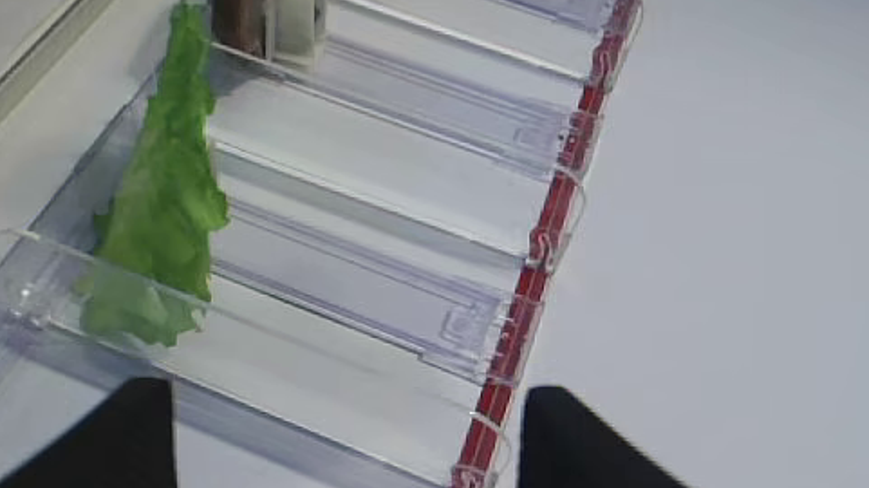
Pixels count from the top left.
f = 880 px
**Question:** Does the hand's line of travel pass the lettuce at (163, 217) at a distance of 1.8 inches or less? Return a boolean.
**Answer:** false

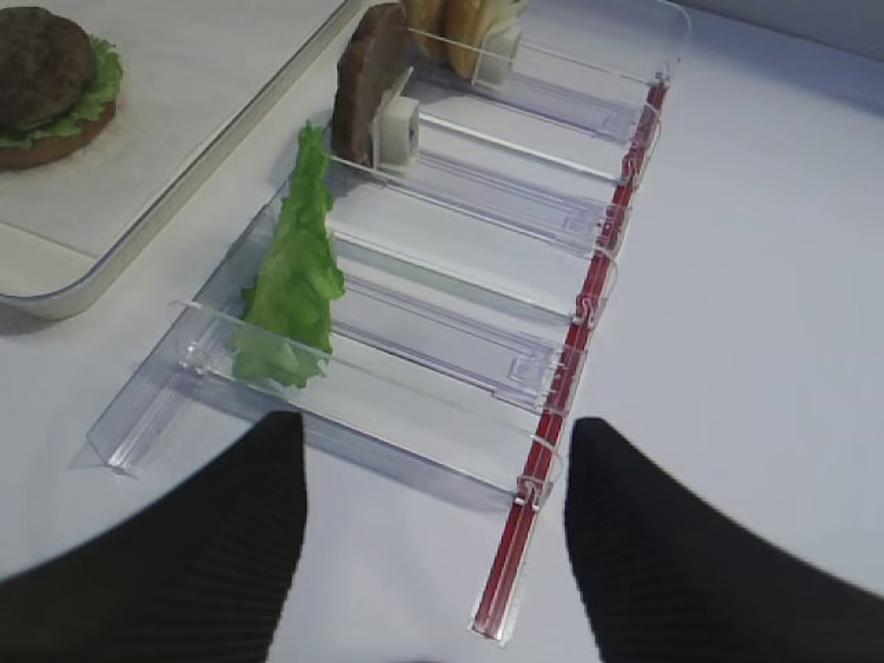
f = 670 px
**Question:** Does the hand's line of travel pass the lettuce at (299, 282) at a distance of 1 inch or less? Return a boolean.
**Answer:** false

